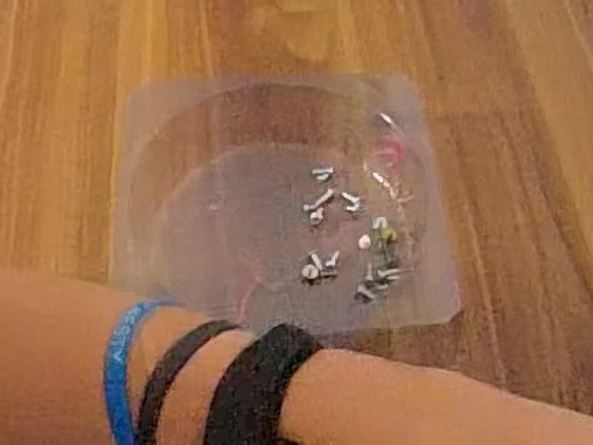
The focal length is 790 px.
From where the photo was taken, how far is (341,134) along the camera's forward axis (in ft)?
1.548

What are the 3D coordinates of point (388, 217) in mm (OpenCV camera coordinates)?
(52, -3, 443)

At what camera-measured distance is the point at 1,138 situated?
0.477 metres

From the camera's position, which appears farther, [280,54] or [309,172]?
[280,54]

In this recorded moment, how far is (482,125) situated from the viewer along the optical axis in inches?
19.59

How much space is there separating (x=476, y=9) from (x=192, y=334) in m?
0.361

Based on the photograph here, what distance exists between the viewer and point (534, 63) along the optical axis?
1.729 ft

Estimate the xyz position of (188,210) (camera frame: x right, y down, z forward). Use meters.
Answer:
(-0.061, -0.007, 0.449)

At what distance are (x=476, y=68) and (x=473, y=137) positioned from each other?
58 mm

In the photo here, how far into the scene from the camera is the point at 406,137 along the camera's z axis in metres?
0.473

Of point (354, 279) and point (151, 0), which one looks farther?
point (151, 0)

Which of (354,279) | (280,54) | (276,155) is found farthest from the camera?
(280,54)

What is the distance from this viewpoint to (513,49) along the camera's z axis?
0.529 meters

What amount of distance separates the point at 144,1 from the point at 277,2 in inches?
3.55

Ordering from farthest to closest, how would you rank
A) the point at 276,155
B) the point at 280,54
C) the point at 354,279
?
the point at 280,54 → the point at 276,155 → the point at 354,279

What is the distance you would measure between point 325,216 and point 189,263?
0.079m

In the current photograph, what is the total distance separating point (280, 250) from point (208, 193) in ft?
0.189

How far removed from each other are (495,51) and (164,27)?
0.224 meters

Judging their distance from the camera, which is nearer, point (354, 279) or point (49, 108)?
point (354, 279)

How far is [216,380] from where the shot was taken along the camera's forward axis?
267mm

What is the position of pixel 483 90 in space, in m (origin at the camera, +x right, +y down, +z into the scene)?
(0.123, -0.087, 0.509)

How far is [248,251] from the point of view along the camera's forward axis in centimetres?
43.3

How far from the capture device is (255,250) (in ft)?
1.424
